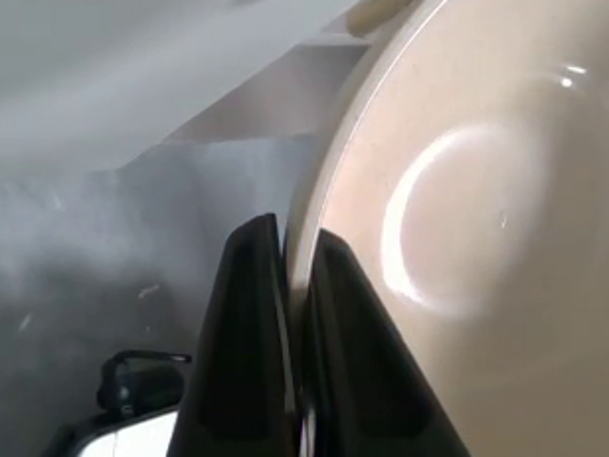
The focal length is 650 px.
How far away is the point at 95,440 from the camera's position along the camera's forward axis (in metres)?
0.495

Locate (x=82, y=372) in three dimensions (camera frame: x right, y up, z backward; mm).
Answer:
(-247, -159, -686)

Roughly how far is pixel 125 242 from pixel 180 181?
9.7cm

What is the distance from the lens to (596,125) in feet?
0.639

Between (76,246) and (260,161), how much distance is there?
9.78 inches

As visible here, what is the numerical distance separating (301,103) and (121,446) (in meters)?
0.408

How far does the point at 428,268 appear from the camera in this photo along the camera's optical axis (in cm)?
19.0

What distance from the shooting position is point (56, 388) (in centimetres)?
67.3

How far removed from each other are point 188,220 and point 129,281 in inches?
3.92

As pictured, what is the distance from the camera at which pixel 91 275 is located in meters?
0.691

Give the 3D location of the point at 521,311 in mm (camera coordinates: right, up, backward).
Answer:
(64, -25, -198)

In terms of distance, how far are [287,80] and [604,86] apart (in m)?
0.547

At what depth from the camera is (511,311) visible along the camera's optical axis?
7.81 inches

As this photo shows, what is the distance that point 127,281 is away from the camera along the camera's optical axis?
0.712m

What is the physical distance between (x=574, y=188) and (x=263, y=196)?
62.3cm

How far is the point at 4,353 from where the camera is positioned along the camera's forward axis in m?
0.643

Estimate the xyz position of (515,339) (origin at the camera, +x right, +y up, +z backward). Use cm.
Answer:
(6.2, -3.3, -19.7)

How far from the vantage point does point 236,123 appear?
683 mm
